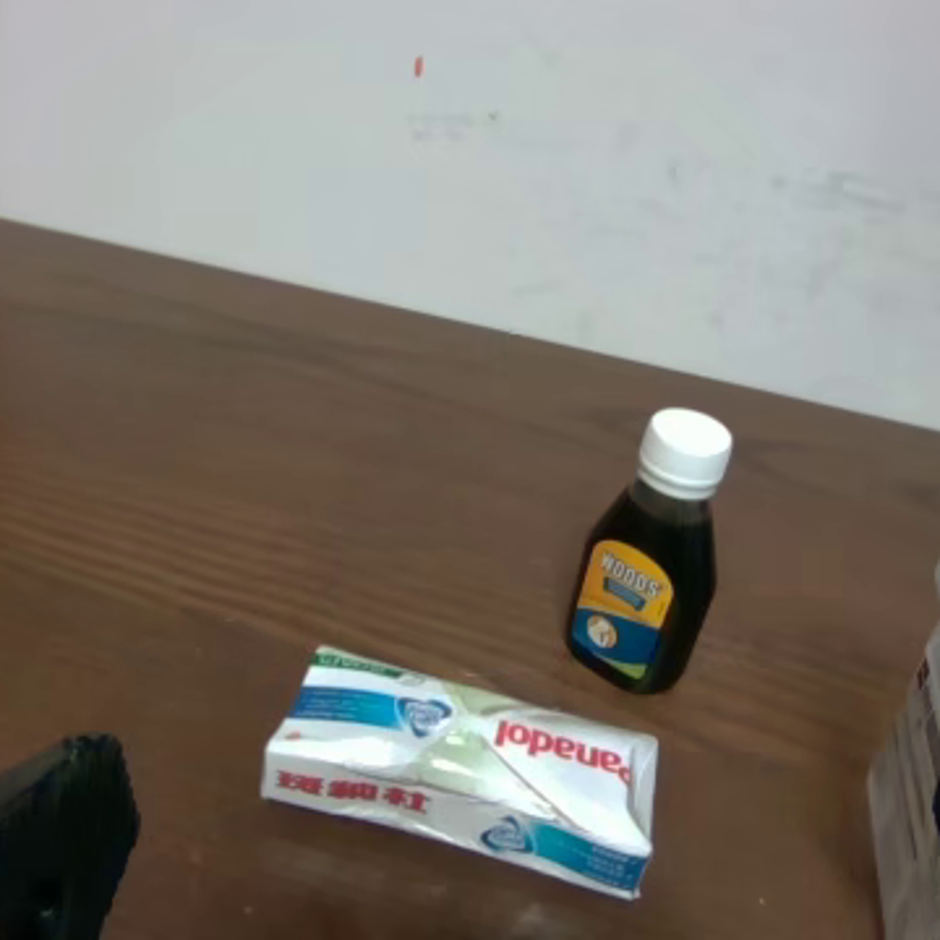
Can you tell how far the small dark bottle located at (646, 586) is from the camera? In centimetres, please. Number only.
31.4
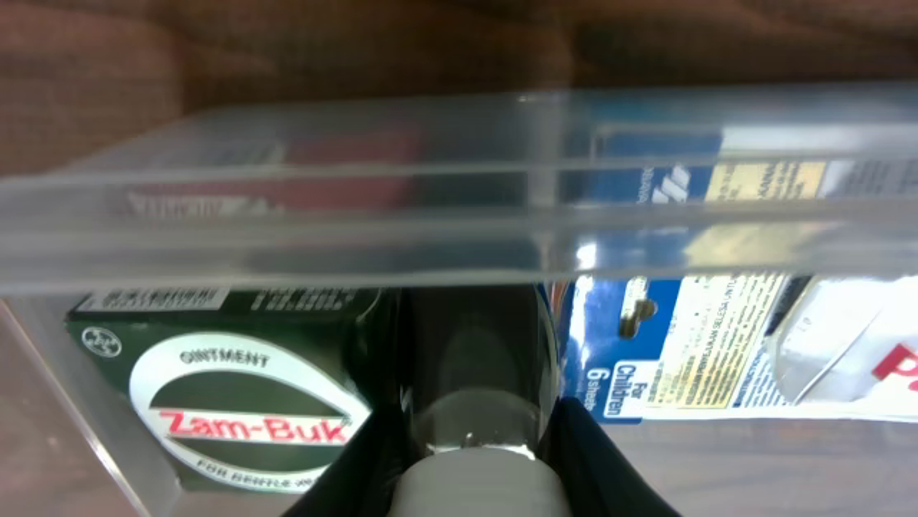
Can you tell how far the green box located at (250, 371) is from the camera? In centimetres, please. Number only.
8.9
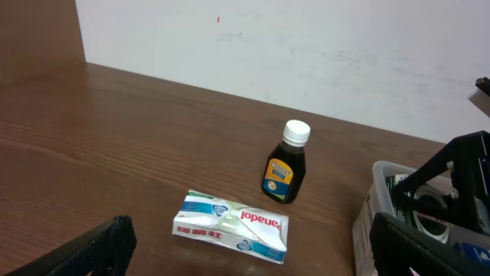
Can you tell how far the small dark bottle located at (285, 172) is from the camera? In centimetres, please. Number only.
31.4
